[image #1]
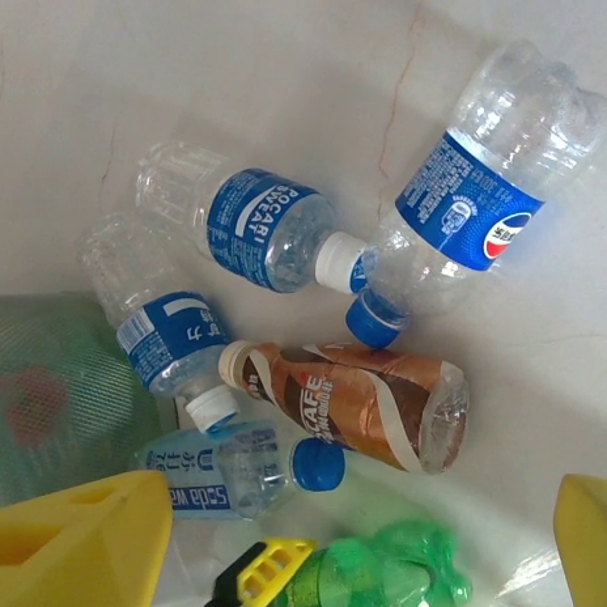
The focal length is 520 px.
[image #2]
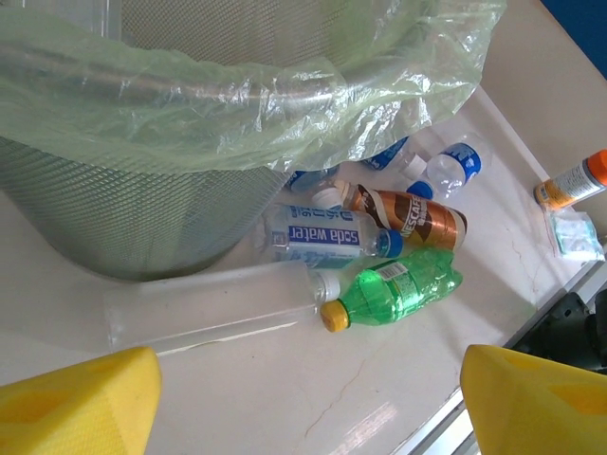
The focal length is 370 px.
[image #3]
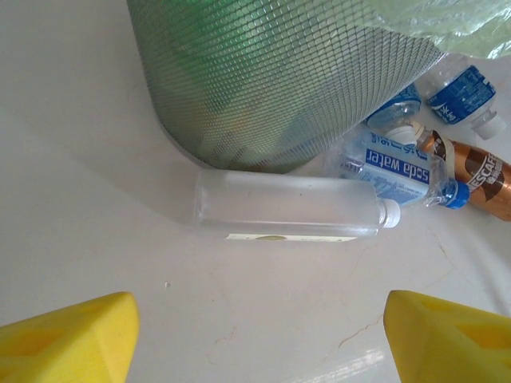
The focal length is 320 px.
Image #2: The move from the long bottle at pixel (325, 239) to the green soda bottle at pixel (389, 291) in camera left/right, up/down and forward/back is 6.2 centimeters right, 5.1 centimeters down and 0.1 centimeters forward.
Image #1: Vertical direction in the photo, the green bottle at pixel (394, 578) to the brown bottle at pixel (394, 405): up.
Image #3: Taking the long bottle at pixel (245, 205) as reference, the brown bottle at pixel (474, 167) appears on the right side in the photo.
